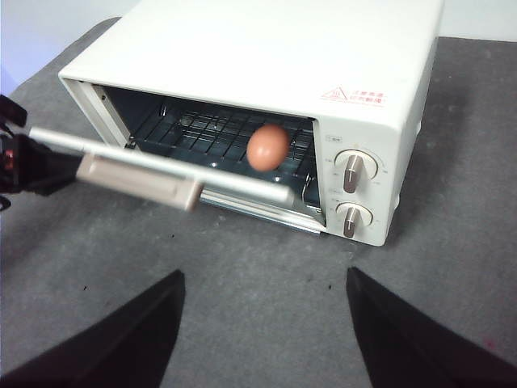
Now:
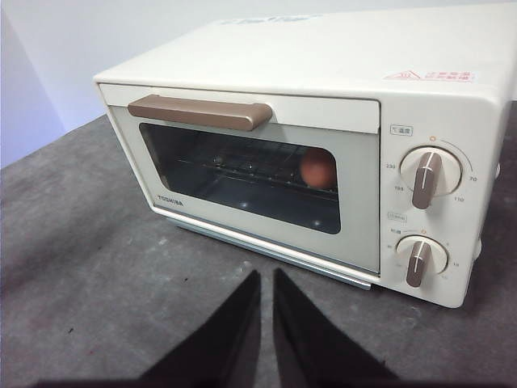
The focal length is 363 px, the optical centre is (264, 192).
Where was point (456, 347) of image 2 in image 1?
[380, 271]
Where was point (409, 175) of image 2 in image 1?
[342, 167]
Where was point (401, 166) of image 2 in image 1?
[335, 161]
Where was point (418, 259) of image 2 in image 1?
[350, 222]
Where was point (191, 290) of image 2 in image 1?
[179, 245]
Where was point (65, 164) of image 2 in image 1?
[27, 124]
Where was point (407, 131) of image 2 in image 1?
[338, 140]
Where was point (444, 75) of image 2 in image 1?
[364, 96]
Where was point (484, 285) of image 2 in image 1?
[403, 221]
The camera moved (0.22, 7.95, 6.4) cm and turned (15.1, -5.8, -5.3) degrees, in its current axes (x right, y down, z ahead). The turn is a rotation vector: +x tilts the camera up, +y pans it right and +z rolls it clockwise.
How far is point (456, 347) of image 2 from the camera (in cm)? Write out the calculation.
Same point in image 1: (380, 271)
Lens distortion: small
With the camera's turn undone = (380, 271) rotated by (-15.1, 5.8, 5.3) degrees = (423, 400)
Disparity in y = 400 - 347 = 53 px
Pixels from centre = 400 - 192 = 208 px
Depth = (focal length * move down - pixels from centre * move ahead) / disparity = (363 * 7.95 - 208 * 6.4) / 53 = (2885.85 - 1331.2) / 53 = 1554.65 / 53 = 29.3 cm
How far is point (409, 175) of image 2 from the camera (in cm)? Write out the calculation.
Same point in image 1: (342, 167)
Lens distortion: small
With the camera's turn undone = (342, 167) rotated by (-15.1, 5.8, 5.3) degrees = (381, 274)
Disparity in y = 274 - 175 = 99 px
Pixels from centre = 274 - 192 = 82 px
Depth = (focal length * move down - pixels from centre * move ahead) / disparity = (363 * 7.95 - 82 * 6.4) / 99 = (2885.85 - 524.8) / 99 = 2361.05 / 99 = 23.8 cm
